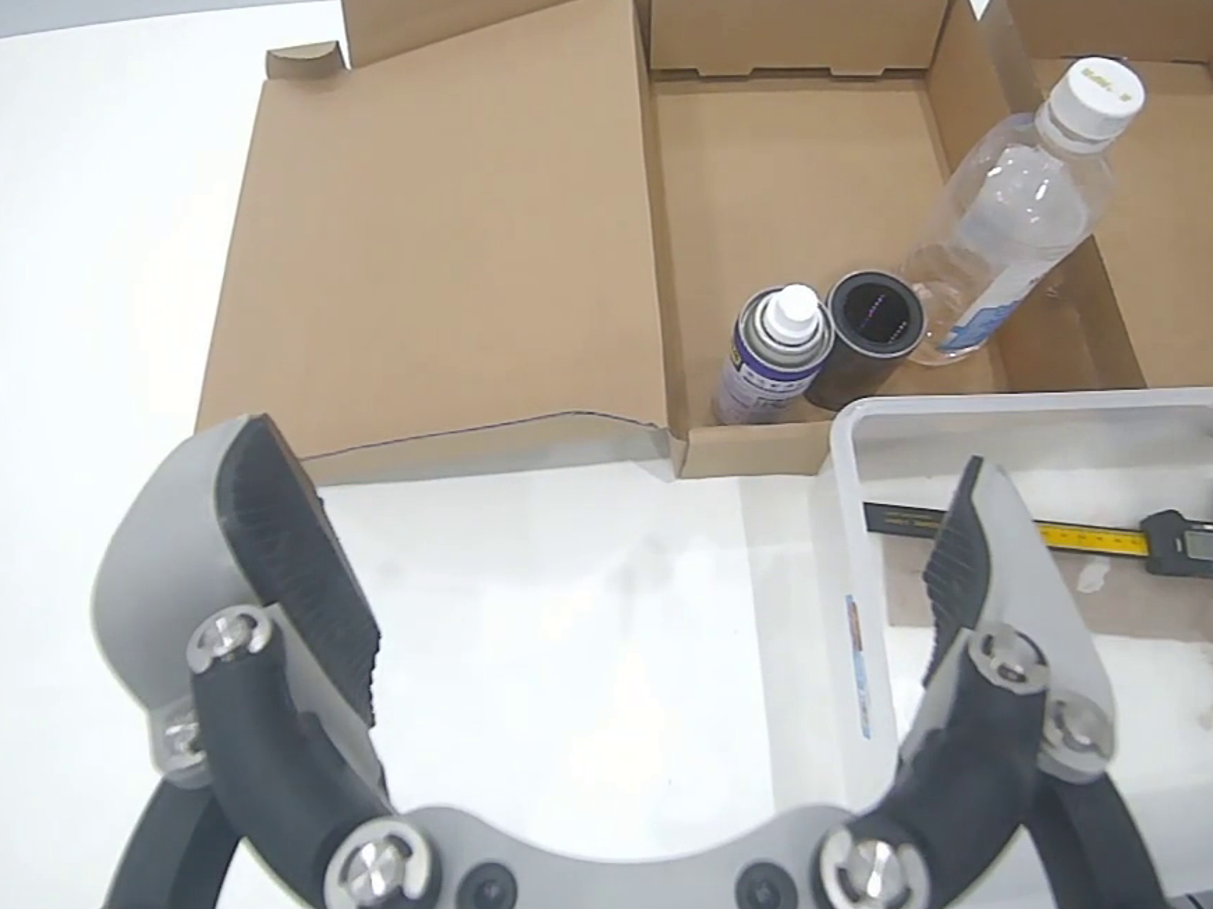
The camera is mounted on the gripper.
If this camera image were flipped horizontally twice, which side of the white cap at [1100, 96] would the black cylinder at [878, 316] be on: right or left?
Left.
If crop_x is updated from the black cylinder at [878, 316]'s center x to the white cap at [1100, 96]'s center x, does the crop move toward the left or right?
Right.
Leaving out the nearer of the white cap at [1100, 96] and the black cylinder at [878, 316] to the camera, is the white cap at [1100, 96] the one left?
No.
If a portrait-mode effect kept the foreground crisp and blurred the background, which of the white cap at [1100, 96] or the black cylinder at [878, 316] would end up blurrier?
The black cylinder.
